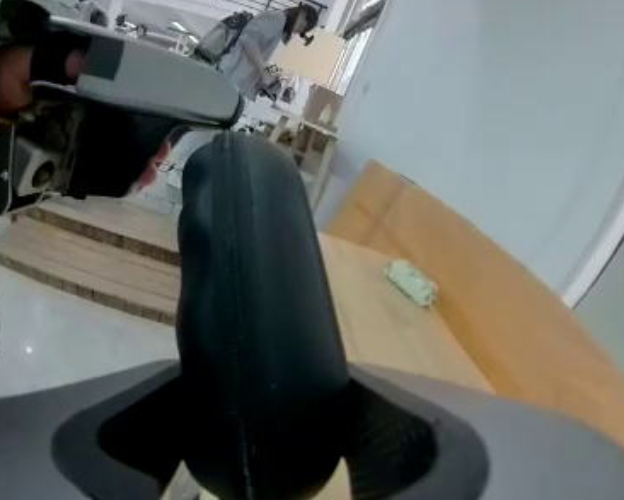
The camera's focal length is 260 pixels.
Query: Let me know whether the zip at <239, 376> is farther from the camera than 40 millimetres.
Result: yes
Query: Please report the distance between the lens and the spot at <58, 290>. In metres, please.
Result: 0.837 metres
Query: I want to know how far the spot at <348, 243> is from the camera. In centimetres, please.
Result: 89.2 centimetres
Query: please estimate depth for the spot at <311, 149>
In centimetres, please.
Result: 223.7 centimetres
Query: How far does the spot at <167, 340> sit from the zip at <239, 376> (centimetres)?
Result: 117.6 centimetres
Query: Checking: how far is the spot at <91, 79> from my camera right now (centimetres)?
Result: 6.9 centimetres
